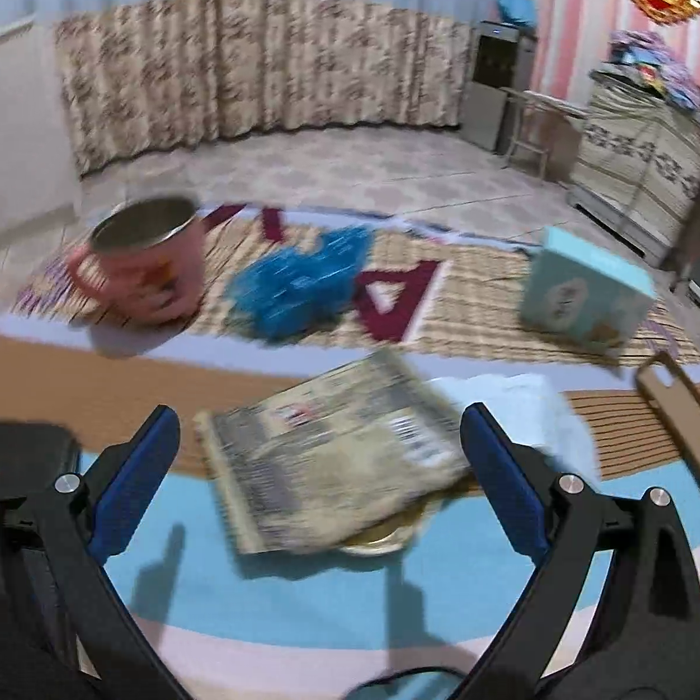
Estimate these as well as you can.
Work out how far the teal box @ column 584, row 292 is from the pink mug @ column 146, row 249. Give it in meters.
Roughly 0.302 m.

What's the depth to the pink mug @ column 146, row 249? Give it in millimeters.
It's about 188 mm away.

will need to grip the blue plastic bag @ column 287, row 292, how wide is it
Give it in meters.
0.052 m

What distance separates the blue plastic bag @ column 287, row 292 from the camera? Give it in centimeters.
Maybe 22.7 cm.

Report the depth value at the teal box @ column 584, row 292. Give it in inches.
Around 8.8 in.

